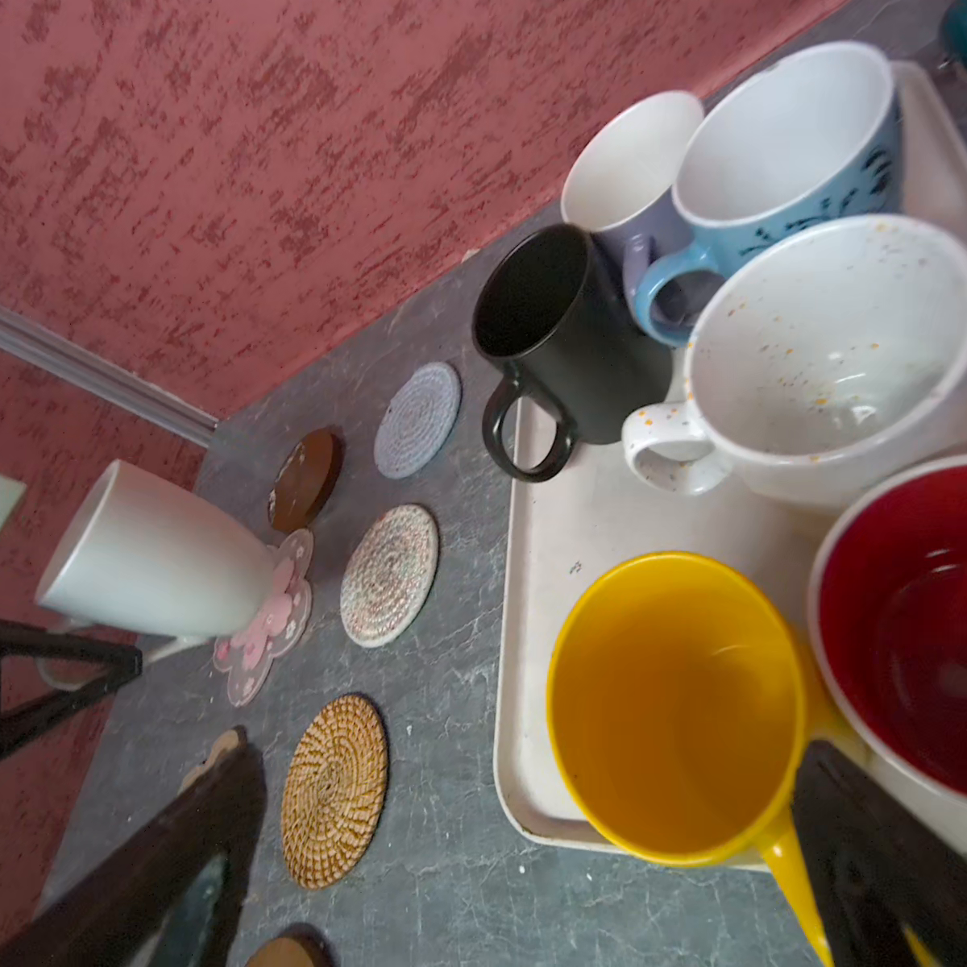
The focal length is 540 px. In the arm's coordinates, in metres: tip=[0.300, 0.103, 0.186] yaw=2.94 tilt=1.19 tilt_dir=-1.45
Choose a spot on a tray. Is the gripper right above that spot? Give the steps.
Tray: pixel (574, 518)
Spot straight below the gripper: (799, 828)
Error right in the image: about -0.085 m
Error up in the image: about 0.155 m
Image right, in the arm's axes = (cos(yaw), sin(yaw)) = (cos(2.94), sin(2.94)) = (-0.980, 0.200)
Image up, in the arm's axes = (-sin(yaw), cos(yaw)) = (-0.200, -0.980)
Move = error right * image right + error up * image up = -0.085 * (-0.980, 0.200) + 0.155 * (-0.200, -0.980) = (0.052, -0.169) m
Goal = tip + move = (0.300, 0.103) + (0.052, -0.169) = (0.352, -0.066) m
Length of the move = sqrt(0.052^2 + (-0.169)^2) = 0.177 m
Lined up (within 0.02 m)? 0.177 >= 0.02, so no
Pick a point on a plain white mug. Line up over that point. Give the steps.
Plain white mug: pixel (151, 557)
Spot straight below the gripper: (799, 828)
Error right in the image: about -0.255 m
Error up in the image: about 0.121 m
Image right, in the arm's axes = (cos(yaw), sin(yaw)) = (cos(2.94), sin(2.94)) = (-0.980, 0.200)
Image up, in the arm's axes = (-sin(yaw), cos(yaw)) = (-0.200, -0.980)
Move = error right * image right + error up * image up = -0.255 * (-0.980, 0.200) + 0.121 * (-0.200, -0.980) = (0.226, -0.170) m
Goal = tip + move = (0.300, 0.103) + (0.226, -0.170) = (0.526, -0.067) m
Length of the move = sqrt(0.226^2 + (-0.170)^2) = 0.283 m
Lined up to begin with (within 0.02 m)? 0.283 >= 0.02, so no
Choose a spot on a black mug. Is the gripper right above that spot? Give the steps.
Black mug: pixel (560, 343)
Spot straight below the gripper: (799, 828)
Error right in the image: about -0.032 m
Error up in the image: about 0.187 m
Image right, in the arm's axes = (cos(yaw), sin(yaw)) = (cos(2.94), sin(2.94)) = (-0.980, 0.200)
Image up, in the arm's axes = (-sin(yaw), cos(yaw)) = (-0.200, -0.980)
Move = error right * image right + error up * image up = -0.032 * (-0.980, 0.200) + 0.187 * (-0.200, -0.980) = (-0.006, -0.190) m
Goal = tip + move = (0.300, 0.103) + (-0.006, -0.190) = (0.294, -0.087) m
Length of the move = sqrt((-0.006)^2 + (-0.190)^2) = 0.190 m
Lined up (within 0.02 m)? 0.190 >= 0.02, so no
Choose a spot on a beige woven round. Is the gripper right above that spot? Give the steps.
Beige woven round: pixel (389, 573)
Spot straight below the gripper: (799, 828)
Error right in the image: about -0.249 m
Error up in the image: about 0.166 m
Image right, in the arm's axes = (cos(yaw), sin(yaw)) = (cos(2.94), sin(2.94)) = (-0.980, 0.200)
Image up, in the arm's axes = (-sin(yaw), cos(yaw)) = (-0.200, -0.980)
Move = error right * image right + error up * image up = -0.249 * (-0.980, 0.200) + 0.166 * (-0.200, -0.980) = (0.211, -0.212) m
Goal = tip + move = (0.300, 0.103) + (0.211, -0.212) = (0.511, -0.109) m
Length of the move = sqrt(0.211^2 + (-0.212)^2) = 0.299 m
Lined up (within 0.02 m)? 0.299 >= 0.02, so no
